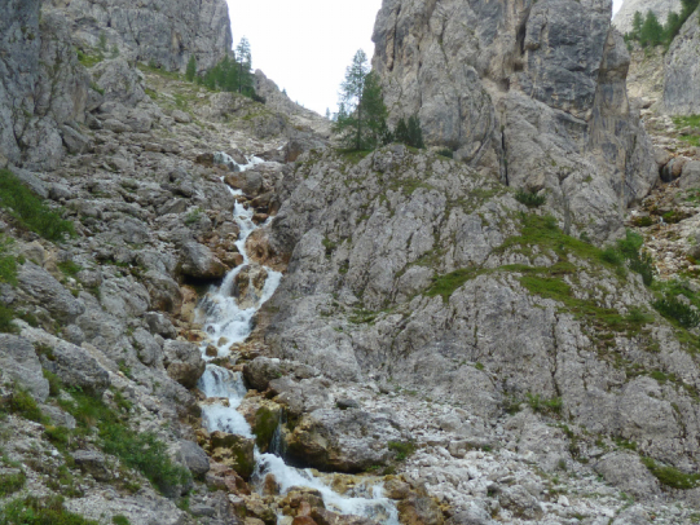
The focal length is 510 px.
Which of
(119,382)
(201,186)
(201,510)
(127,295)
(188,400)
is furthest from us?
(201,186)

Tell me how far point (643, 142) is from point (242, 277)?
49.4 m

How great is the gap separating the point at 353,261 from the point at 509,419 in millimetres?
17842

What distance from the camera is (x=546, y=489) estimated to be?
68.3 ft

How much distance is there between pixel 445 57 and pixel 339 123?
58.9 feet

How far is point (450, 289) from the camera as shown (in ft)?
109

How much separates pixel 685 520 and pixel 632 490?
7.41 feet

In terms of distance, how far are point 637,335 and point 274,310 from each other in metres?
23.2

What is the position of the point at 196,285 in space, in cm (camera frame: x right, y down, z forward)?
(-1108, 151, 3919)

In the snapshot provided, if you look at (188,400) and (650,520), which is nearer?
(650,520)

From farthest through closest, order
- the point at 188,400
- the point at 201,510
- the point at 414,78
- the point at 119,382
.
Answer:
the point at 414,78, the point at 188,400, the point at 119,382, the point at 201,510

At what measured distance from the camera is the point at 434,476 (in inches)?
842

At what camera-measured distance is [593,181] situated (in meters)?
48.3

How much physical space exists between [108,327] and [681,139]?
216 ft

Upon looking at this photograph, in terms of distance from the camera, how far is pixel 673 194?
52.2m

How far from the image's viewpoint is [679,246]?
1713 inches

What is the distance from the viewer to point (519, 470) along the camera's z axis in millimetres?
22065

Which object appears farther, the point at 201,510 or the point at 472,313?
the point at 472,313

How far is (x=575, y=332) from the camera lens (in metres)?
27.9

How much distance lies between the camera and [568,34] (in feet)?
186

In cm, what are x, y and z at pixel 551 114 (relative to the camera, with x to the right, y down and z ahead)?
(2288, -1679, 5411)

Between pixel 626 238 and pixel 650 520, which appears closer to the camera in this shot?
pixel 650 520

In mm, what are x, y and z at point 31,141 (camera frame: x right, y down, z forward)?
(-24815, -9742, 42758)
